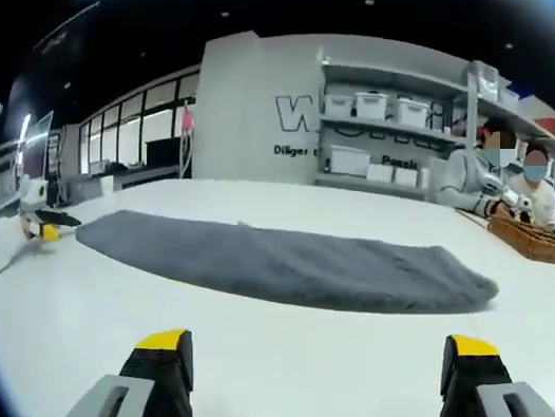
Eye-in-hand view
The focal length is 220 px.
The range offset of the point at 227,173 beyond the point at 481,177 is 2.11 meters.
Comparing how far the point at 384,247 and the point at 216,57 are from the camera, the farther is the point at 216,57.
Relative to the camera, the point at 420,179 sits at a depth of 1.94 meters.
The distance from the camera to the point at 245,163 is 2.85 meters.
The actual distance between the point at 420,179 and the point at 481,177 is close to 1.21 meters.
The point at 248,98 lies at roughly 2.63 meters from the camera.
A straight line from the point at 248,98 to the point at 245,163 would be 0.86 meters long.
